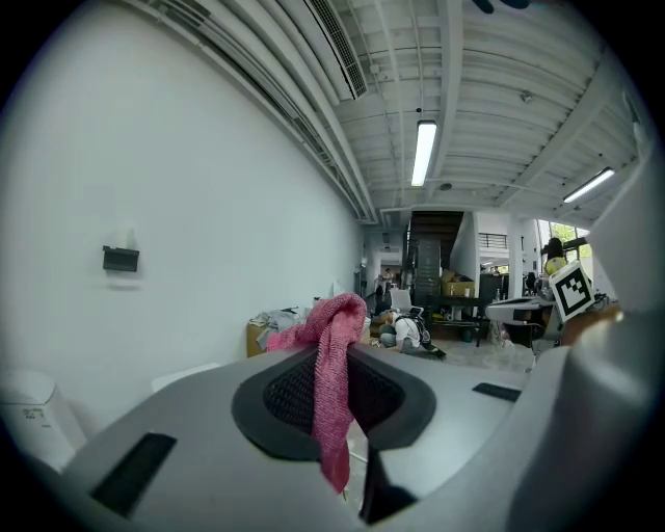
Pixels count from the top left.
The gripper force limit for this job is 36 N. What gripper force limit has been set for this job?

The gripper force limit is set to 36 N.

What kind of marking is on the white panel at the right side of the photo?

A black-and-white square marker pattern

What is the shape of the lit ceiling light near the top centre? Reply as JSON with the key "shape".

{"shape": "long rectangle"}

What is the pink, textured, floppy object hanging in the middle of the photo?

A piece of cloth

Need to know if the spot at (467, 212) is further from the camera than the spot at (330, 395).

yes

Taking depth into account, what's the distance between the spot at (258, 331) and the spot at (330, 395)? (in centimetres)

111 centimeters

